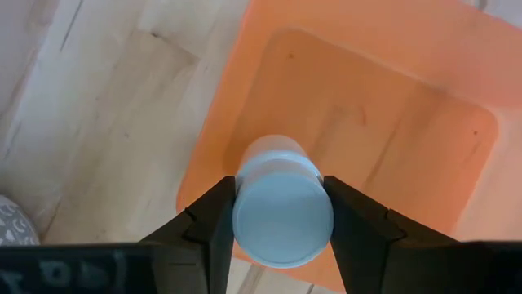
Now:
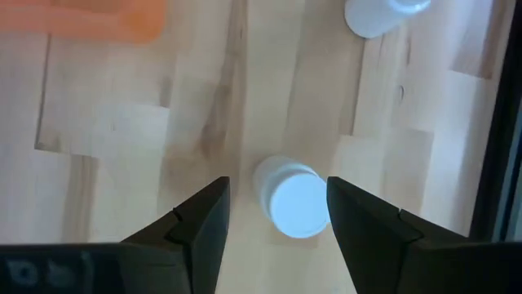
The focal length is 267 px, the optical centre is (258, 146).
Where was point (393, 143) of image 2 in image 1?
out of view
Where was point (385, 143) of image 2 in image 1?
out of view
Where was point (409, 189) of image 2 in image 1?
out of view
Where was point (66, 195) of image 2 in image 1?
out of view
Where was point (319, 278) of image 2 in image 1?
out of view
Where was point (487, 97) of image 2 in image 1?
out of view
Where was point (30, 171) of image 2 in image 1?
out of view
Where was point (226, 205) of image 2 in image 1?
on the gripper
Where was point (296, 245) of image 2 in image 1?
out of view
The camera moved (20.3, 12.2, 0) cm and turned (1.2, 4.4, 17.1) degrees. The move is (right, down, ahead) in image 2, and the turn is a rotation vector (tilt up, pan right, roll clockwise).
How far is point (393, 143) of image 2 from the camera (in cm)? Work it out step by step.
Same point in image 1: out of view, so can't triangulate
Depth by eye ≈ 22.2 cm
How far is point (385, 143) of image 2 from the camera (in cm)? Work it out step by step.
Same point in image 1: out of view, so can't triangulate
Depth by eye ≈ 22.1 cm
